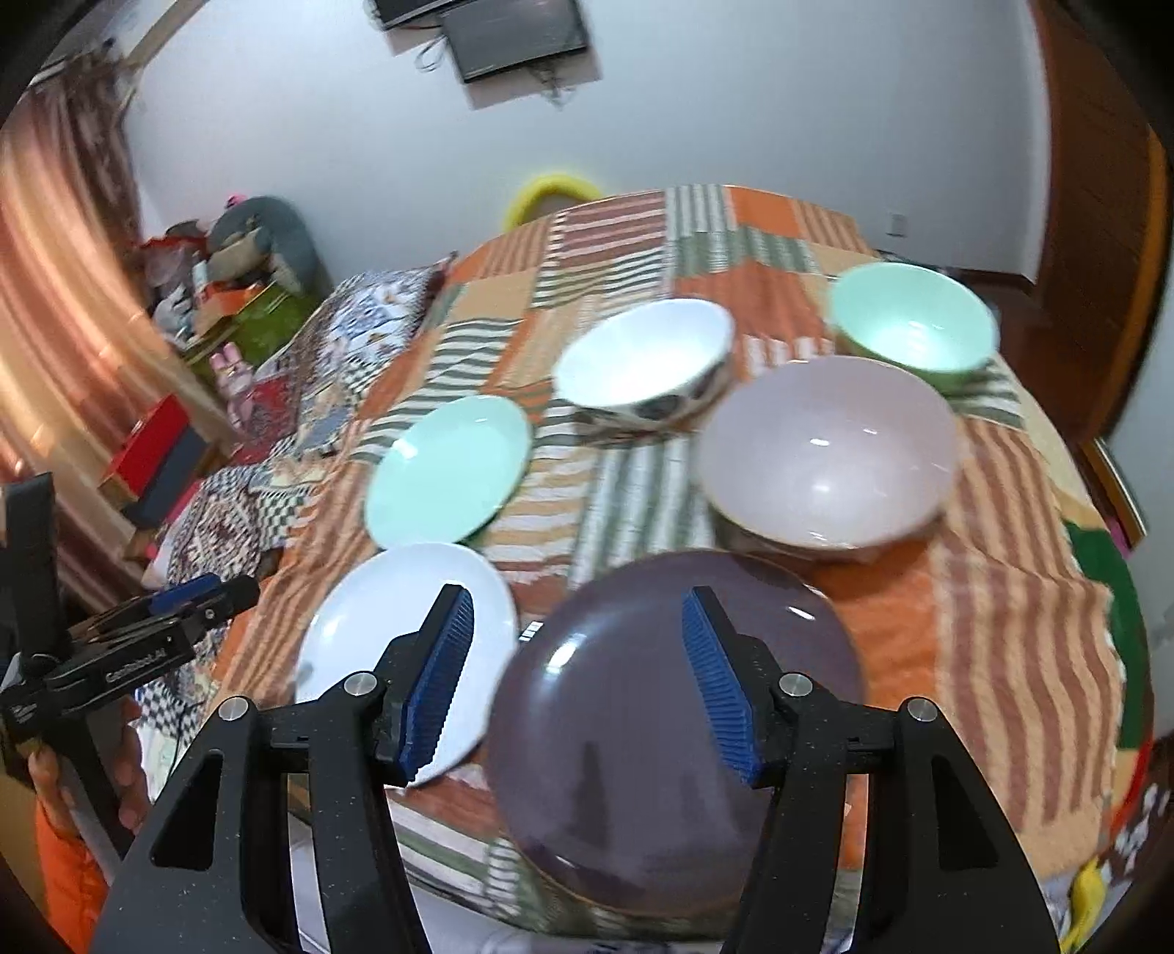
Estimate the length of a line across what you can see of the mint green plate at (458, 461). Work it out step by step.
True size ~ 18.2 cm
Edges: (376, 542), (519, 408)
Size in the image = sqrt((519 - 376)**2 + (542 - 408)**2) = 196 px
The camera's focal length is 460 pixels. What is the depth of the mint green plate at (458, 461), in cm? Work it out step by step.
Depth = focal length * true size / size in the image = 460 * 18.2 / 196 = 42.7 cm
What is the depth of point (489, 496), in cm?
37.6
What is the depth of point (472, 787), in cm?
21.2
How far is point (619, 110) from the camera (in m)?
1.015
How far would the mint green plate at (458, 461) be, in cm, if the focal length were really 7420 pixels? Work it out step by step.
Depth = focal length * true size / size in the image = 7420 * 18.2 / 196 = 689.0 cm
